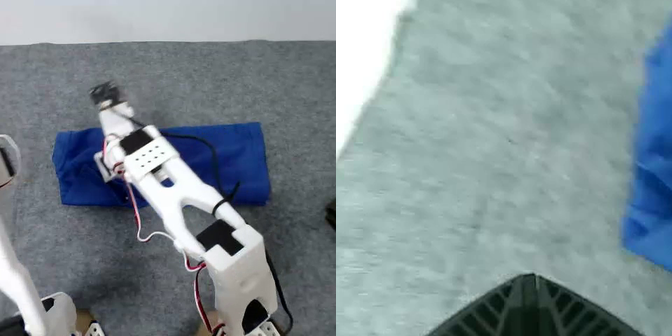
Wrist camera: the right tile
From where the picture was taken, the spot at (x=499, y=72) is about 292 millimeters away.
Looking through the camera, the spot at (x=493, y=302) is about 122 millimeters away.
The spot at (x=368, y=84) has a depth from the camera of 293 millimeters.
